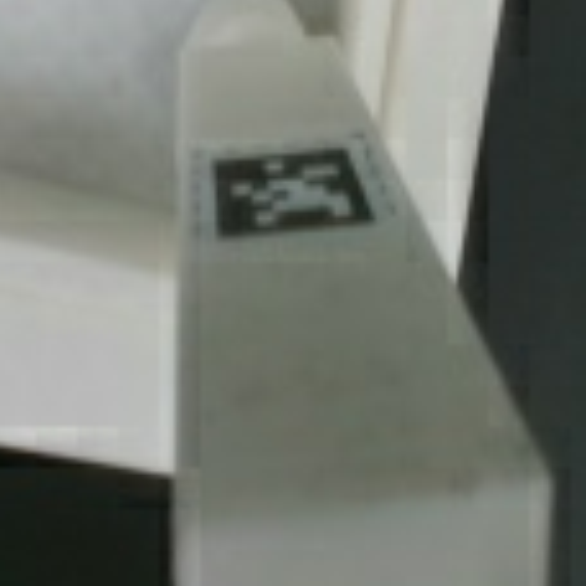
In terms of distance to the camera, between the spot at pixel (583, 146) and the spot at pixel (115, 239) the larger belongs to the spot at pixel (583, 146).
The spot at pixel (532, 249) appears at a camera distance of 22 centimetres.
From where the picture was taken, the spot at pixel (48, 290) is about 17 centimetres away.
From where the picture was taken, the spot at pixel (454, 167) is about 18 centimetres away.
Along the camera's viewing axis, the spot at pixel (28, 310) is 17 centimetres out.
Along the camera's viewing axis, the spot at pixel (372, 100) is 17 centimetres out.
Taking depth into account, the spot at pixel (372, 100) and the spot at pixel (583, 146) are 7 centimetres apart.
